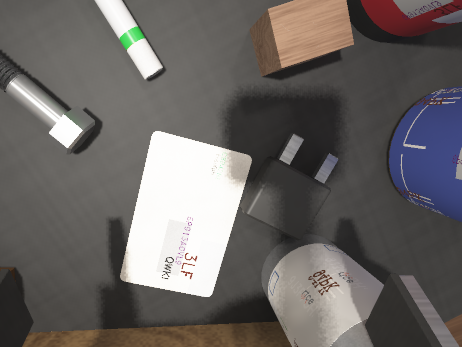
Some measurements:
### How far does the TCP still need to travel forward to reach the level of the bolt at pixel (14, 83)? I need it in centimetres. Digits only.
8.5

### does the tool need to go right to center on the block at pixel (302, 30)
Yes

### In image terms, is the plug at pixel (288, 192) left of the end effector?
No

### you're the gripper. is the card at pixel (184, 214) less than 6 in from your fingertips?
Yes

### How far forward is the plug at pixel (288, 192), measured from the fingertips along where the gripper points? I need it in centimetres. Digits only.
7.8

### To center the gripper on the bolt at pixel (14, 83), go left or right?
left

